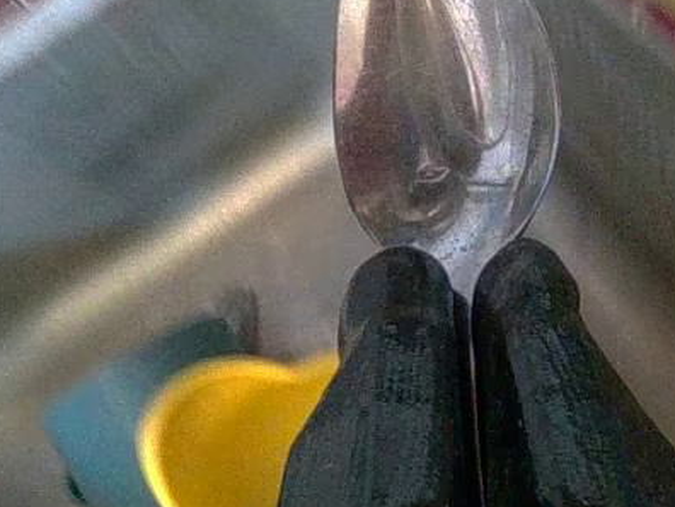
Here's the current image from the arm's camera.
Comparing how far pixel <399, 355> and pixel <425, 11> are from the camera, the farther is pixel <425, 11>.
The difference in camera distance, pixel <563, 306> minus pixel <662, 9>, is -6.8 cm.
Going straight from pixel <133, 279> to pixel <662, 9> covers 29.3 cm.
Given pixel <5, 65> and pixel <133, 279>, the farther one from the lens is pixel <133, 279>.
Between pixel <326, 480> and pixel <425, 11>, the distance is 8.8 cm.
